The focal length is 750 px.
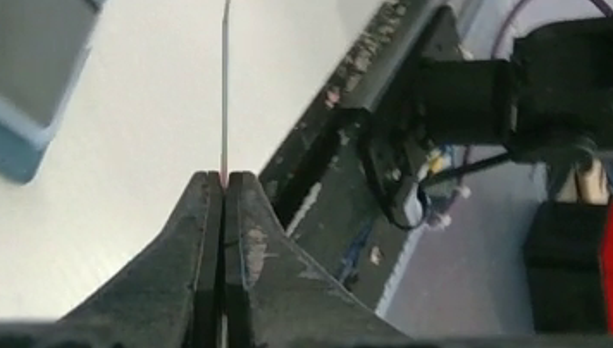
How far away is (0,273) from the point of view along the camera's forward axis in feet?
0.81

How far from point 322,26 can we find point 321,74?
0.096 ft

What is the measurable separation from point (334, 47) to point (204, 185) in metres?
0.34

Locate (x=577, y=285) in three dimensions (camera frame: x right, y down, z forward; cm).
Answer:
(26.6, 10.7, 78.2)

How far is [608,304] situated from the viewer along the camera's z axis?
2.551ft

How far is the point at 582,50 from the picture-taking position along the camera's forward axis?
0.47 meters

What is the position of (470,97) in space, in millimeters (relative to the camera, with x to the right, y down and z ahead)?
(110, -53, 517)

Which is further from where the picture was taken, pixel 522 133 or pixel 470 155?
pixel 470 155

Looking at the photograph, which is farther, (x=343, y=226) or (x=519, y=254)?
(x=519, y=254)

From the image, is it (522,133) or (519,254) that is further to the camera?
(519,254)

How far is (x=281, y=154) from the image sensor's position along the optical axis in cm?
40.5

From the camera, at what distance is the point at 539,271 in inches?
31.21

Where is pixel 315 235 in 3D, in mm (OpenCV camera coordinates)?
(4, 33, 429)

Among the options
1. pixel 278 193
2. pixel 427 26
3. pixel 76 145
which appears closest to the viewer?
pixel 76 145

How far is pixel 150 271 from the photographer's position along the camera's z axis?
0.299ft

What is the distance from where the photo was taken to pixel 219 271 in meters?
0.09

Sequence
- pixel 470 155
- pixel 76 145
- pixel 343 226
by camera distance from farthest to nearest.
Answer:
pixel 470 155
pixel 343 226
pixel 76 145

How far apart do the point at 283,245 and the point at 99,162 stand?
7.82 inches

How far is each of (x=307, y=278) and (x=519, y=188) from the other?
0.74m

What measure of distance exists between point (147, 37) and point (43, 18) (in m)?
0.07

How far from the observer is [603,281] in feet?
2.51

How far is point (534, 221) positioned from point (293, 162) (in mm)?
494

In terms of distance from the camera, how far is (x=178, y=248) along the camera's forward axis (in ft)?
0.32
